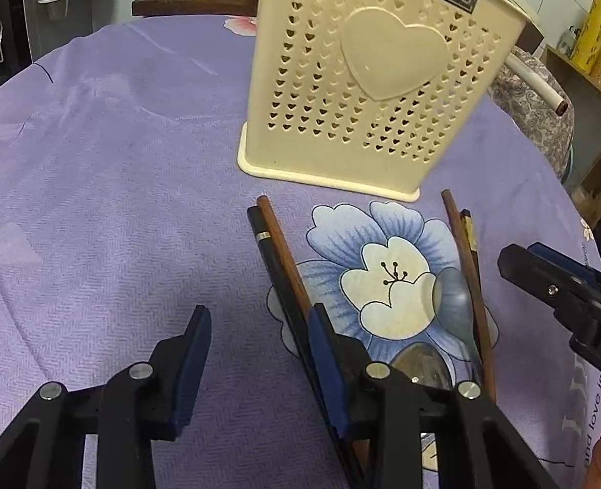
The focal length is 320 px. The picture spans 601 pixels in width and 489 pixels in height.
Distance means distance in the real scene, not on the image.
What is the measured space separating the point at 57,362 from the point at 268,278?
0.112 metres

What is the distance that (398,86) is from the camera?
0.144 m

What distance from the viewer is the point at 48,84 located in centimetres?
20.5

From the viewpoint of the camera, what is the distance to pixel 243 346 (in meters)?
0.133

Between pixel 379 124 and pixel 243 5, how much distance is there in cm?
54.4

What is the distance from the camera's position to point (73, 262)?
5.12 inches

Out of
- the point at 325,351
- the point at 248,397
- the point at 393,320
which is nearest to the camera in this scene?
the point at 325,351

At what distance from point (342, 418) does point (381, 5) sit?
6.13 inches

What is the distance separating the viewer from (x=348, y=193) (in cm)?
20.6

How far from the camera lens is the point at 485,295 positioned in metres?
0.184

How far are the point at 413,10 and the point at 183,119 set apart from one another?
0.177 m

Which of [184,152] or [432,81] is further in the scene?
[184,152]

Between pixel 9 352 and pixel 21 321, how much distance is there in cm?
1.8

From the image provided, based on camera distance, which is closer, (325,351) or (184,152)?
(325,351)

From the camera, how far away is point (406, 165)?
0.194 meters

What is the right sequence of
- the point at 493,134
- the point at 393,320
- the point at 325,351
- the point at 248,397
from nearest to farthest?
the point at 325,351, the point at 248,397, the point at 393,320, the point at 493,134

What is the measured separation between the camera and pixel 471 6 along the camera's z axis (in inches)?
3.96

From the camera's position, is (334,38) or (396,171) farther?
(396,171)

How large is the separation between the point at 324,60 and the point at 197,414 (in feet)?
0.557

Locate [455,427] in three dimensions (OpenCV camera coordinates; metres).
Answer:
(0.039, 0.044, 0.060)

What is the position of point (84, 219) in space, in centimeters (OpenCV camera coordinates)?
(-12.0, -1.3, 14.5)

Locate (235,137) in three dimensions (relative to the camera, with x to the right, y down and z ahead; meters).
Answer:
(-0.046, -0.077, 0.212)

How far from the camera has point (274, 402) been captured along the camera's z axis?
0.122m
